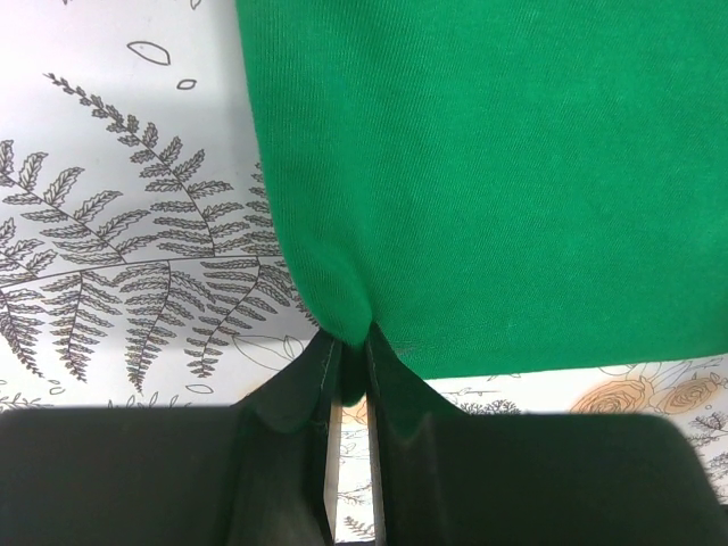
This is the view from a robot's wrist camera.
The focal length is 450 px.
Could you estimate how much farther the surface at (473, 364) is from the camera than the surface at (415, 125) in m? Just the number.

0.047

What distance is the surface at (162, 89) from the camera at in m? Just the number.

0.100

Looking at this photo, what's the depth of the surface at (466, 190) in m? Just the number.

0.123

Can you tell how far the surface at (258, 198) is from the camera in m? Just the number.

0.119

Which one is less deep in the scene, the surface at (91, 47) or the surface at (288, 452)?

surface at (288, 452)

How far would I have to move to get from the surface at (473, 364) to the surface at (258, 198) in a straight line in m? Just the number.

0.095

